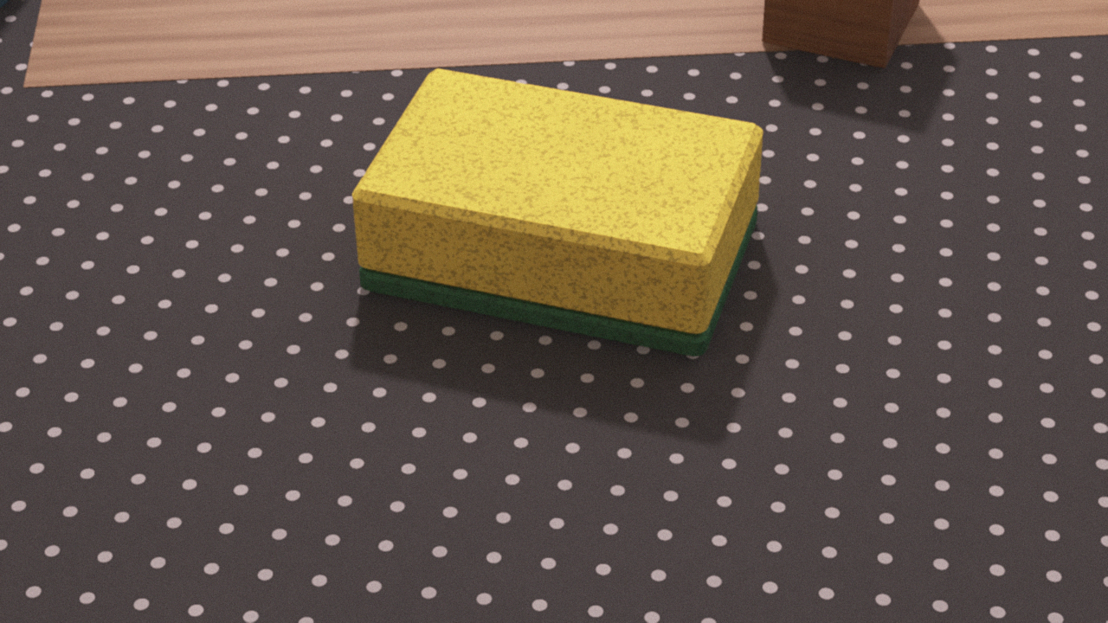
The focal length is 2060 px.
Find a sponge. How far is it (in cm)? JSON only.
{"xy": [560, 210], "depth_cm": 46.8}
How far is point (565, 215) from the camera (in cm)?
46.7
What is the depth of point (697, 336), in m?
0.47
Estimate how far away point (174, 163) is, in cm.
53.3
